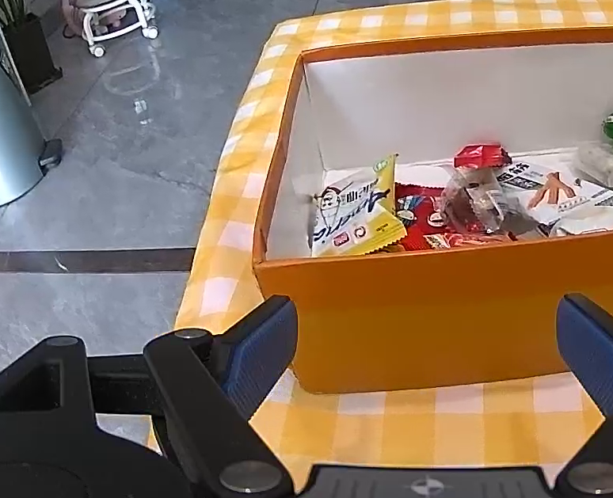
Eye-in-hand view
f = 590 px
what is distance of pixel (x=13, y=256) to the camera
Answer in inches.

Looks like 44.8 in.

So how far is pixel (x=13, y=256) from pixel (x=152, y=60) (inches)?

It comes to 31.4 in.

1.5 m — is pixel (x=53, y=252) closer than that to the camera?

Yes.

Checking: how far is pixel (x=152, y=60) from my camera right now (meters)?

1.672 m, roughly.

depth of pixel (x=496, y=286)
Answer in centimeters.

Maybe 26.2 cm.

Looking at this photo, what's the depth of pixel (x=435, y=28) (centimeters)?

That's 64.0 cm.

